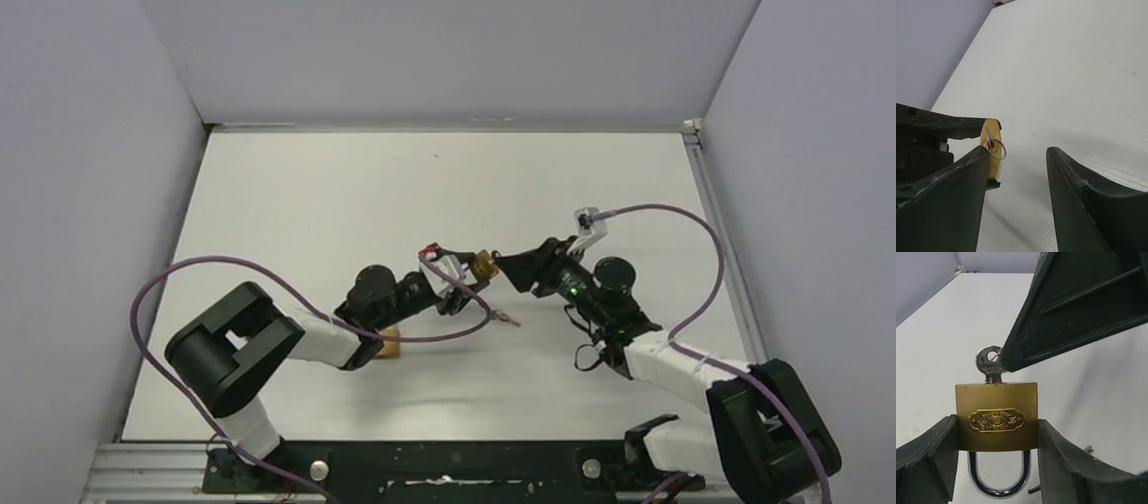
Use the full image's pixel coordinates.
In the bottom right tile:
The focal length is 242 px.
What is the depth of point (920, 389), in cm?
39.9
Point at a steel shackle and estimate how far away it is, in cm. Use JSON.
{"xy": [996, 477], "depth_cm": 27.3}
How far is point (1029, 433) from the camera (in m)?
0.138
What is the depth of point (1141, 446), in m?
0.260
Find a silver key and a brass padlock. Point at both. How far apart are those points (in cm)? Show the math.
Silver key: at (989, 363), depth ≈ 13.8 cm
Brass padlock: at (997, 415), depth ≈ 13.6 cm
Offset in the image plane ≈ 3.0 cm
Depth offset = 13.8 - 13.6 = 0.2 cm
Distance = √(offset in the image plane² + depth offset²) = √(3.0² + 0.2²) = 3.0 cm
